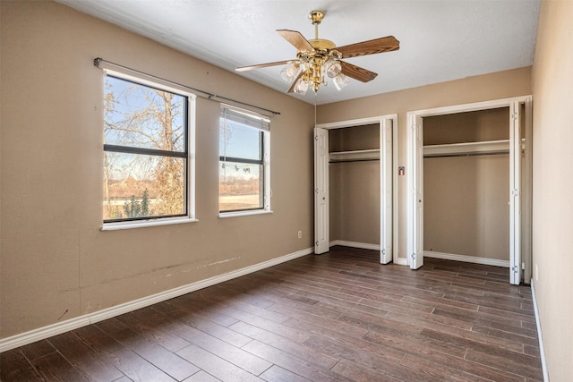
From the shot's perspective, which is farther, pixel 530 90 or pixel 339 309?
pixel 530 90

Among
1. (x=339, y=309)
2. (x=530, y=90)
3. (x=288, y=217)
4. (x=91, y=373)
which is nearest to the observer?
(x=91, y=373)

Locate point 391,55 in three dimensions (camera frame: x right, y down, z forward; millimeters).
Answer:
(1239, -1592, 3680)

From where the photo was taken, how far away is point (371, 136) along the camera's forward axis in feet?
19.9

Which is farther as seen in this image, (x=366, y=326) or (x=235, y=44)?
(x=235, y=44)

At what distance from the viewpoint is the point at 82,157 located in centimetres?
273

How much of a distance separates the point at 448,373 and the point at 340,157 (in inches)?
185

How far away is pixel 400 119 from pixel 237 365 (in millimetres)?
4168

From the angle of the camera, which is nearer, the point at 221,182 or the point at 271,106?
the point at 221,182

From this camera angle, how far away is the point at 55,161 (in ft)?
8.43

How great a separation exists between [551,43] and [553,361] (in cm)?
179

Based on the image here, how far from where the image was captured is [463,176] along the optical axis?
505 centimetres

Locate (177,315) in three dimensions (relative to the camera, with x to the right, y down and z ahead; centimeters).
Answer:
(-103, 118, 296)

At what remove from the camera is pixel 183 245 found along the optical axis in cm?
354

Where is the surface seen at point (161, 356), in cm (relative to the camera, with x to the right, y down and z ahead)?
(-90, 119, 224)

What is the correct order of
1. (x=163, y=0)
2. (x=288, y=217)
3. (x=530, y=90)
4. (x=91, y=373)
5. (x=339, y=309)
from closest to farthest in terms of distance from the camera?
(x=91, y=373) → (x=163, y=0) → (x=339, y=309) → (x=530, y=90) → (x=288, y=217)

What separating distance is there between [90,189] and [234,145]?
1903 millimetres

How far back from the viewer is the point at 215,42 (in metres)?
3.34

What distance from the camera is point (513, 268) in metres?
3.84

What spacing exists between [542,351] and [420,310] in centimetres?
98

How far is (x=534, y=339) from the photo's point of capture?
2.46 metres

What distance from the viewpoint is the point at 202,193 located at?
374cm

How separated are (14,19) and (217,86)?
77.7 inches
